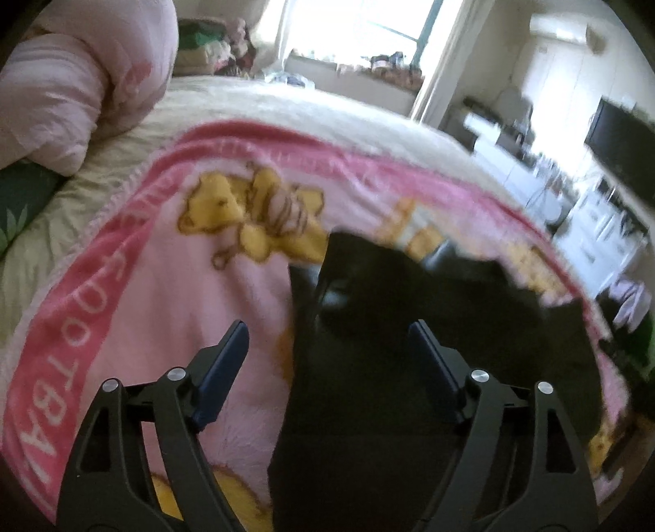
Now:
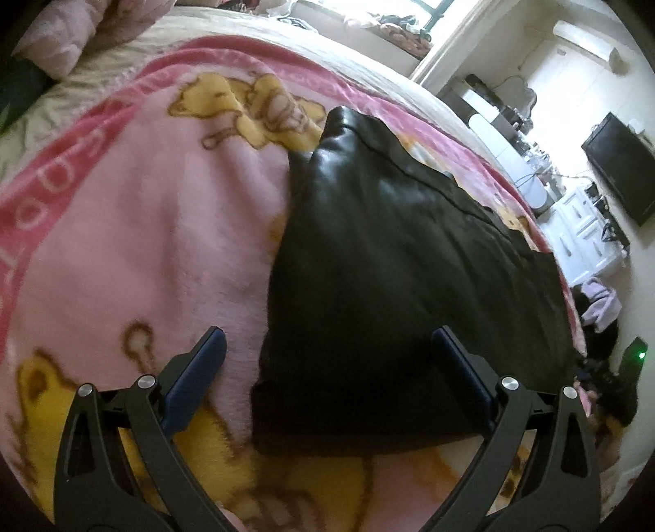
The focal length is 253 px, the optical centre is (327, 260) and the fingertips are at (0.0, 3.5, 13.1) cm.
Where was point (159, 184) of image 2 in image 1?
[182, 310]
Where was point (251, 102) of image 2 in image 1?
[251, 203]
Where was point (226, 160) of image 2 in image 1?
[235, 281]
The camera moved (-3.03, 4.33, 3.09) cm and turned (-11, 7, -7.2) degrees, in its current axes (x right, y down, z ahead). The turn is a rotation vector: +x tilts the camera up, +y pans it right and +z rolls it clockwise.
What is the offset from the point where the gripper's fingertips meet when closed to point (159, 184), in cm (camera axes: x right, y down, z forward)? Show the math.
Same point in image 1: (182, 310)
Lens distortion: too large to triangulate
Depth by eye ≈ 13.9 cm
Right of the camera ≈ -11.4 cm
Down from the camera ≈ -5.2 cm
From the fingertips = (right, down, depth) − fingertips = (-11.4, -5.2, 13.9) − (0.0, 3.5, 13.1) = (-11.4, -8.7, 0.8) cm
Between the fingers? no
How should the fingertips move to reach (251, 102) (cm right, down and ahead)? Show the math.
Same point in image 1: (251, 203)
Lens distortion: too large to triangulate
Depth by eye ≈ 24.7 cm
Right of the camera ≈ -9.0 cm
Down from the camera ≈ -18.7 cm
From the fingertips = (right, down, depth) − fingertips = (-9.0, -18.7, 24.7) − (0.0, 3.5, 13.1) = (-9.0, -22.2, 11.6) cm
Between the fingers? no
